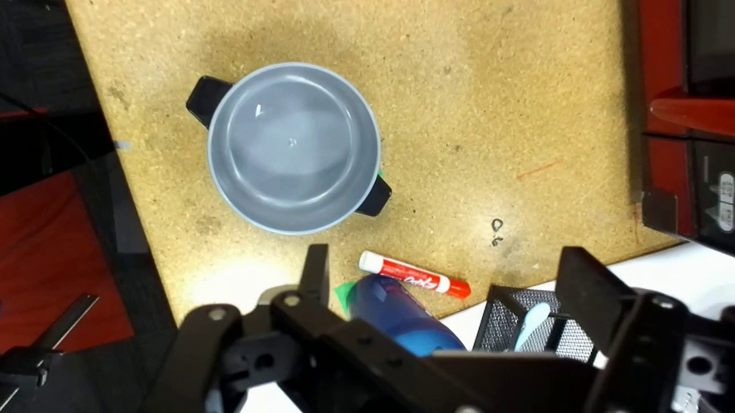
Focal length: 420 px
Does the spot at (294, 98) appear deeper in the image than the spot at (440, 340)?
Yes
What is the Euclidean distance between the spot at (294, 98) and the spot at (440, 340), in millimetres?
217 millimetres
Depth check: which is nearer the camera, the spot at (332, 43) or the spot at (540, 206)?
The spot at (332, 43)
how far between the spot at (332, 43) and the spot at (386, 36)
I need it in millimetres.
46 millimetres
